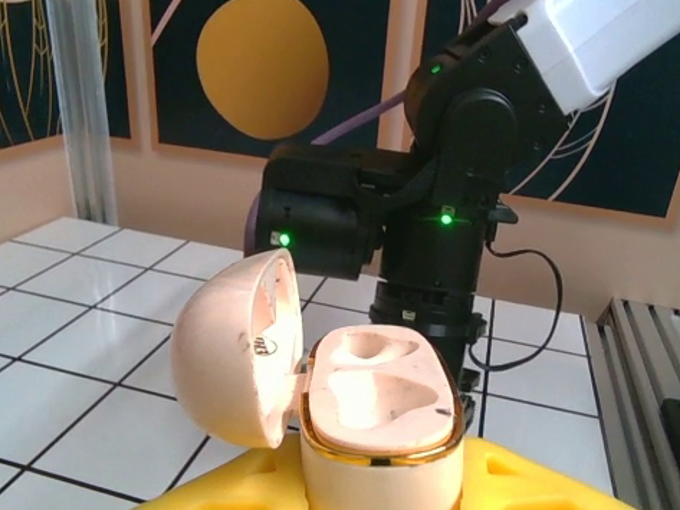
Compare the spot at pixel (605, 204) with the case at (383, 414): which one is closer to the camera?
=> case at (383, 414)
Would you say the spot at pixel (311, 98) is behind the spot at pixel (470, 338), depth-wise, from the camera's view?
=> yes
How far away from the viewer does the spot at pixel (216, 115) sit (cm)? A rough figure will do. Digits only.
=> 76
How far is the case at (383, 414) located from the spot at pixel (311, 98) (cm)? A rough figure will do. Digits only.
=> 68
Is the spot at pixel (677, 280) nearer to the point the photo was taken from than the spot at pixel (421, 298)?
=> no
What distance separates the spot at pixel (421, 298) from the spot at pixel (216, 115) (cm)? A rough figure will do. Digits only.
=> 54
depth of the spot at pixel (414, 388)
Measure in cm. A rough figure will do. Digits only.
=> 8
